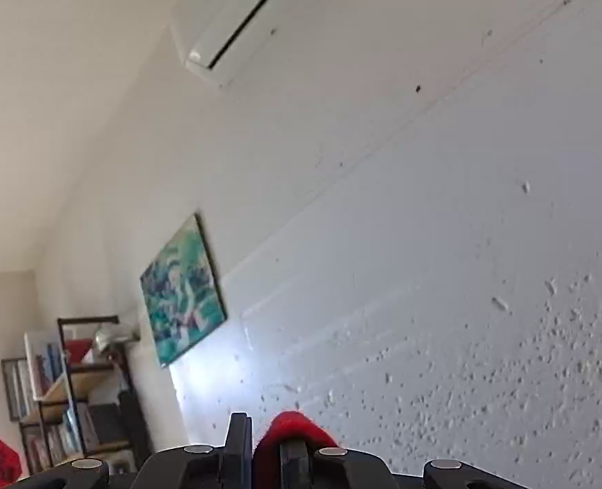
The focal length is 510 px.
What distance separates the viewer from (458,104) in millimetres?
1063

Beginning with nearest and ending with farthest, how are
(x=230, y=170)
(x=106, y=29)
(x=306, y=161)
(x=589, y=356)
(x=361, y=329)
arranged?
(x=589, y=356) < (x=361, y=329) < (x=306, y=161) < (x=230, y=170) < (x=106, y=29)

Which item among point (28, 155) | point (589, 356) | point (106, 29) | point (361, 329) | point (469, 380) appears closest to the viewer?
point (589, 356)

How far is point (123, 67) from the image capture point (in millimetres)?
2123

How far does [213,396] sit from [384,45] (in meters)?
1.23

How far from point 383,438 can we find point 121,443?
4.485 ft

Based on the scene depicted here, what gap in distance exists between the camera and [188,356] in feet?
5.95

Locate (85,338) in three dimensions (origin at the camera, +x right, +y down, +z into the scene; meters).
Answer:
(-1.003, 0.419, 2.231)

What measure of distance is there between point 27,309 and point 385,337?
2932 millimetres

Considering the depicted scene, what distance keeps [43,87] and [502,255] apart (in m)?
2.00

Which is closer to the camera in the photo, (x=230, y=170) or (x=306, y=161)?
(x=306, y=161)

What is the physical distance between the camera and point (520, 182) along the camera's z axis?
953 mm

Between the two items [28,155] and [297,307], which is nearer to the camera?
[297,307]

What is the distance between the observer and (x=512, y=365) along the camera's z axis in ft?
3.10

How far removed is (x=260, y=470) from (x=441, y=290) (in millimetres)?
1020

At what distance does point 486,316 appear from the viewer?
39.29 inches

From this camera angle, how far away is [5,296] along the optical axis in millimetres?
3168

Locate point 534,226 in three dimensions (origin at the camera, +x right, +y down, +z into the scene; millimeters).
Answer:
(453, -46, 930)

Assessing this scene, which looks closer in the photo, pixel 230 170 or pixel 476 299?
pixel 476 299

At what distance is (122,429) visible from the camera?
2086mm

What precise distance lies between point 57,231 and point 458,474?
330.8cm

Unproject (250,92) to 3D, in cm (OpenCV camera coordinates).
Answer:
(-15.5, -49.0, 160.6)

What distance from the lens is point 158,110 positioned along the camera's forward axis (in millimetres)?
2060
